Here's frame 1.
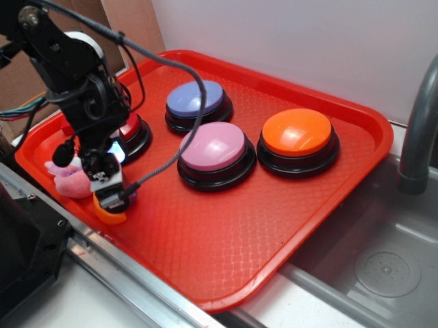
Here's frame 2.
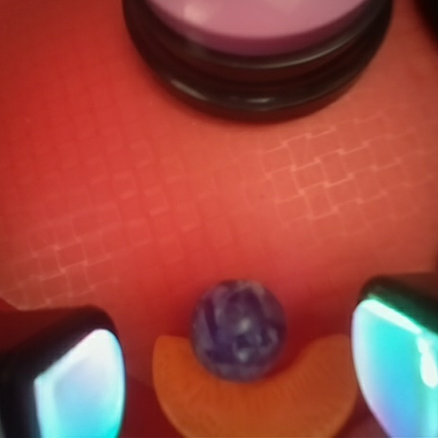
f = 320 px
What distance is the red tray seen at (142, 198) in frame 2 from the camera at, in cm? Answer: The red tray seen at (142, 198) in frame 2 is at a depth of 10.1 centimetres.
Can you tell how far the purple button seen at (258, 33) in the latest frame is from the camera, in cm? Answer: In camera coordinates, the purple button seen at (258, 33) in the latest frame has a depth of 7.3 centimetres.
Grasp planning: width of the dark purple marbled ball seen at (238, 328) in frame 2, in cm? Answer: From the image, the width of the dark purple marbled ball seen at (238, 328) in frame 2 is estimated at 2.4 centimetres.
